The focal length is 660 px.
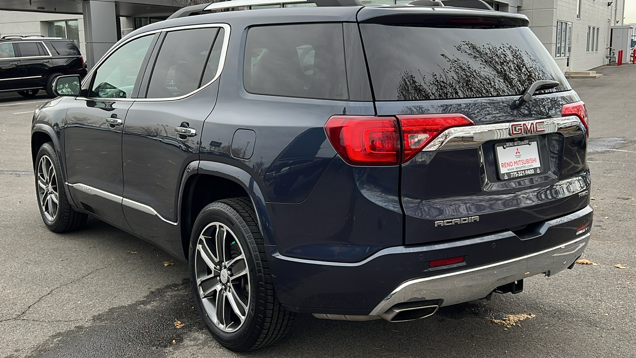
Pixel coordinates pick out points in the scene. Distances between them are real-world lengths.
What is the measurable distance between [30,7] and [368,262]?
3004cm

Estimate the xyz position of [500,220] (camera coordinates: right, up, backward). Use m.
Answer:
(0.86, -0.20, -3.15)

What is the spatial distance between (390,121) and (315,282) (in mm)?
833

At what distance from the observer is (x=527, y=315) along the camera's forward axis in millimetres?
4133

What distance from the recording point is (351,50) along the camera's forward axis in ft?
10.1

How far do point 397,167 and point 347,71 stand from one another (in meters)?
0.52

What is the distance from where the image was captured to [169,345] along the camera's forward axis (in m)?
3.67

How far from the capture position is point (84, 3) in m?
26.8

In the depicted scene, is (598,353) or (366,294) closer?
(366,294)

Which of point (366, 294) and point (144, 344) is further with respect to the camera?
point (144, 344)

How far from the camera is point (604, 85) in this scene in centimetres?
2822

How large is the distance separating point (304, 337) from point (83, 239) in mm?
2819

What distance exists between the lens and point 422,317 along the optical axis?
311 centimetres

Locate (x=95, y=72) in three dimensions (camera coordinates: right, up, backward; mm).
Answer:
(-1765, 845, -5133)

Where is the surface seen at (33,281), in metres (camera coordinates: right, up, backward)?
(-2.06, -0.75, -4.68)

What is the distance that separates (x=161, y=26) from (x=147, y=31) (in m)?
0.22

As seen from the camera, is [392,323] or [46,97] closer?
[392,323]

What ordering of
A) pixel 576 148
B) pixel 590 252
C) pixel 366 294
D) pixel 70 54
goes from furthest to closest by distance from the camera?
pixel 70 54 → pixel 590 252 → pixel 576 148 → pixel 366 294

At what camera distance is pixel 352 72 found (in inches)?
120

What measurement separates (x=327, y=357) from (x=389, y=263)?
90cm

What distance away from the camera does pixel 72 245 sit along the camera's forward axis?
5573 mm

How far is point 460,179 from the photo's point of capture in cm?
304

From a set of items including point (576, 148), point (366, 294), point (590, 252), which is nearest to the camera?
point (366, 294)
